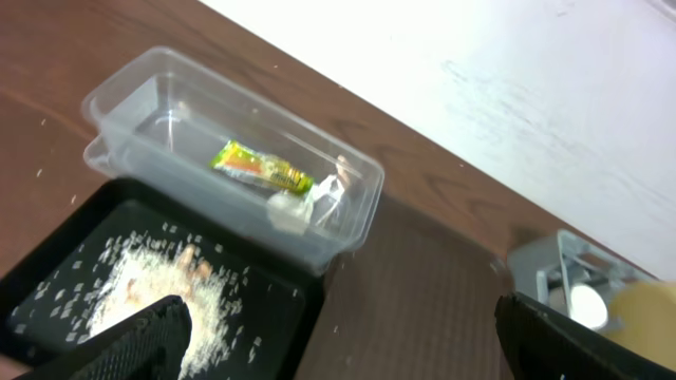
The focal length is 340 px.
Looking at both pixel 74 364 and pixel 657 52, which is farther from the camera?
pixel 657 52

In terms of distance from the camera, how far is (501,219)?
25.57 inches

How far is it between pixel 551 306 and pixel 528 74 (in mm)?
357

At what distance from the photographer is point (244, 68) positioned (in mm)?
592

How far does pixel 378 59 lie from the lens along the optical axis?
606 millimetres

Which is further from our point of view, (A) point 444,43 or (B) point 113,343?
(A) point 444,43

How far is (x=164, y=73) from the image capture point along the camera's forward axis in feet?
1.39

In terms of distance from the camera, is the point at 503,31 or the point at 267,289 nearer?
the point at 267,289

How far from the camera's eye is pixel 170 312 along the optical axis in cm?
8.7

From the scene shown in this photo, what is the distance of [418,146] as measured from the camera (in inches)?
26.23

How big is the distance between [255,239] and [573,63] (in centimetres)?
52.9

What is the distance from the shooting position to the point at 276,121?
0.44m

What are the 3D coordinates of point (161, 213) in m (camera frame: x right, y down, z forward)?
(-0.213, 0.027, 0.405)

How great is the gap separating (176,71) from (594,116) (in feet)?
2.09

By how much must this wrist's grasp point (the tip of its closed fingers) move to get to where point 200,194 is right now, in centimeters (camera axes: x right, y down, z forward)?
(-15.7, -2.9, 29.1)

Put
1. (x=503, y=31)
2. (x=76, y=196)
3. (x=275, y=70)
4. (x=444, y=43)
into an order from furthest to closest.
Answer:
(x=275, y=70)
(x=444, y=43)
(x=503, y=31)
(x=76, y=196)

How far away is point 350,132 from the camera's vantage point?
61.0cm

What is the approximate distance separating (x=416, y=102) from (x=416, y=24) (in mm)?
144

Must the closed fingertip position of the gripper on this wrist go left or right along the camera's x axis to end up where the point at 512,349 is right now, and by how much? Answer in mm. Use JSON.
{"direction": "right", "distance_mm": 42}

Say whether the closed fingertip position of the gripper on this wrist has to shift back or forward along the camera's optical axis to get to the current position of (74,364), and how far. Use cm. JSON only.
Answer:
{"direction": "back", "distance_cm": 3.5}

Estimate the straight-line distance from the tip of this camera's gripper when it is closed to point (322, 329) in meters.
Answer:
0.35

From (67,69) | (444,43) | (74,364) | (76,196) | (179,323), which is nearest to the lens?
(74,364)

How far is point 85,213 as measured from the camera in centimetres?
35.8

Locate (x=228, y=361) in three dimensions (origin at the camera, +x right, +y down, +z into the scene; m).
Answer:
(-0.117, 0.179, 0.356)

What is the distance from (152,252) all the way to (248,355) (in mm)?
155

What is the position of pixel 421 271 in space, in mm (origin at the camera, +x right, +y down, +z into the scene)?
(122, 122, 514)
